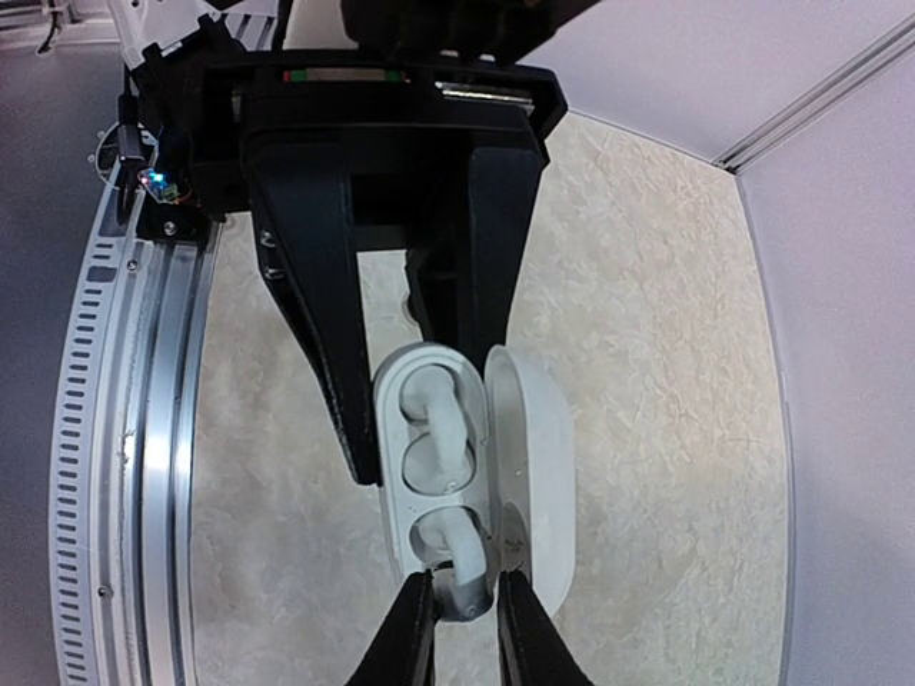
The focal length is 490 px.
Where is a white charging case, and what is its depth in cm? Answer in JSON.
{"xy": [519, 492], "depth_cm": 9.1}
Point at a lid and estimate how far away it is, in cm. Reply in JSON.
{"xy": [532, 443], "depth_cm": 8.8}
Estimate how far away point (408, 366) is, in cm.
9.9
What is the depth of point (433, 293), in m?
0.145
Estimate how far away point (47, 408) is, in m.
0.301
